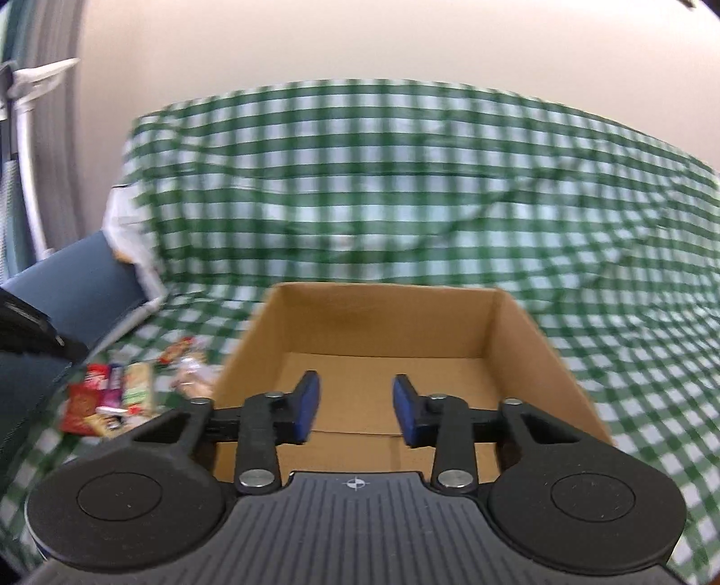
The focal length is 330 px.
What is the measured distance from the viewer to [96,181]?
0.776 m

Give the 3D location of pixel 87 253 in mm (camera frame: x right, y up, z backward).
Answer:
(-461, 83, -443)

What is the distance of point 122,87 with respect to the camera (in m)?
0.651

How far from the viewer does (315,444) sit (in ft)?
1.025

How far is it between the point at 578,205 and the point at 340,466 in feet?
2.201

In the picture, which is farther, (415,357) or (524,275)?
(524,275)

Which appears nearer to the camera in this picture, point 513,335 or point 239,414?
point 239,414

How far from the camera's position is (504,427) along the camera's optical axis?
0.261 feet

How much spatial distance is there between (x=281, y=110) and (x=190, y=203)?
0.849 ft

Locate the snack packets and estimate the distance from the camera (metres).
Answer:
(113, 396), 0.344 metres

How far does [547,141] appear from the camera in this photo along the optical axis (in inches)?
22.56

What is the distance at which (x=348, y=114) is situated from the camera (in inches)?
22.90

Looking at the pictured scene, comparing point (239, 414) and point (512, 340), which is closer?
point (239, 414)

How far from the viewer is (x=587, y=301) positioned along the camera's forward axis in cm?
56.5

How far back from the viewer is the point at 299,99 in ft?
1.905

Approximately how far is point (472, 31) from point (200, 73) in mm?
683

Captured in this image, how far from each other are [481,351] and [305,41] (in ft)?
2.490

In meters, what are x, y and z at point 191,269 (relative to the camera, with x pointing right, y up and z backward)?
(-0.341, 0.066, -0.645)
